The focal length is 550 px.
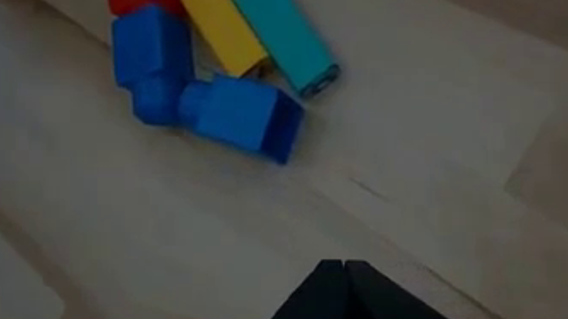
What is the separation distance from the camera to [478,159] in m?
0.24

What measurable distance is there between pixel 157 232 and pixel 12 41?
187mm

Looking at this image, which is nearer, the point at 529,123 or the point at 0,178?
the point at 529,123

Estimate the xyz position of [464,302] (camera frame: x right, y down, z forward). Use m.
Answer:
(0.078, 0.062, 0.235)

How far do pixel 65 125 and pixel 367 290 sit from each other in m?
0.30

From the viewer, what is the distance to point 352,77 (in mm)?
278

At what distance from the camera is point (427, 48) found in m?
0.27

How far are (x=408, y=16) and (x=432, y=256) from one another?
0.384 ft

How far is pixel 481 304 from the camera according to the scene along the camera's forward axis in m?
0.23

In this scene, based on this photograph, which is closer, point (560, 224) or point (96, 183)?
point (560, 224)

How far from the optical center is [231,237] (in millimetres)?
287

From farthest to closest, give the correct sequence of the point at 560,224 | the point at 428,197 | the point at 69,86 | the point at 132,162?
the point at 69,86 > the point at 132,162 > the point at 428,197 > the point at 560,224

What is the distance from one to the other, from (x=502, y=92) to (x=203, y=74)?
0.16 meters

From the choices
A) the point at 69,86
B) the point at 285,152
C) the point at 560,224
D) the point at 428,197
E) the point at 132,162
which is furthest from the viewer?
the point at 69,86

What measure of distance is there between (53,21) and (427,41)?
24.9cm

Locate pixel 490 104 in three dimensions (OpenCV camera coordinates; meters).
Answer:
(0.093, -0.024, 0.248)

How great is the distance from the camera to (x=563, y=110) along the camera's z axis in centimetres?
23.6

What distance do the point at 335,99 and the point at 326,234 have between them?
6.8 cm

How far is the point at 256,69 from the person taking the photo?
290mm

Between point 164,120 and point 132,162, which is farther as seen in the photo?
point 132,162

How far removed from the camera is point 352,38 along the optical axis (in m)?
0.28

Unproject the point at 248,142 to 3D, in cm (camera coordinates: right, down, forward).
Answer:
(-1.6, -0.8, 25.8)

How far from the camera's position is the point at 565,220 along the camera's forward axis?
8.90 inches
